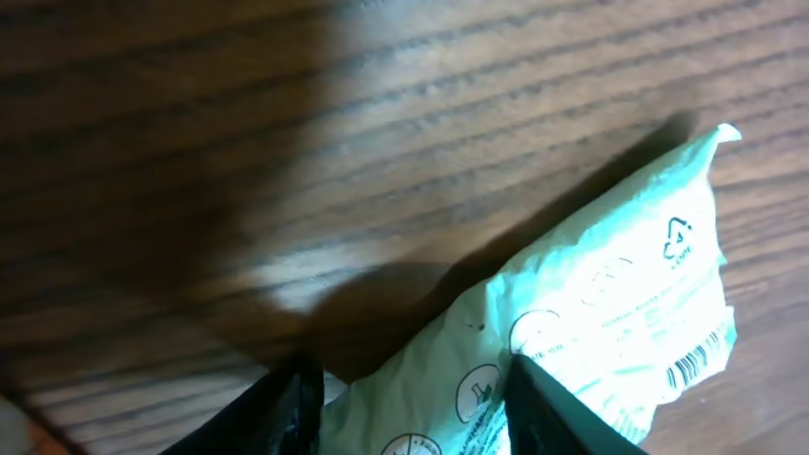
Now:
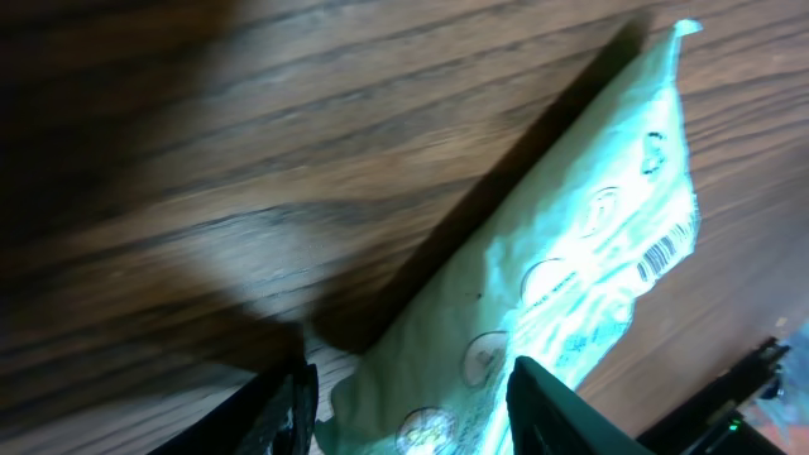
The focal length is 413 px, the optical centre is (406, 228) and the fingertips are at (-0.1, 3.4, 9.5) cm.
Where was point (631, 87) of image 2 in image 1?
[664, 172]
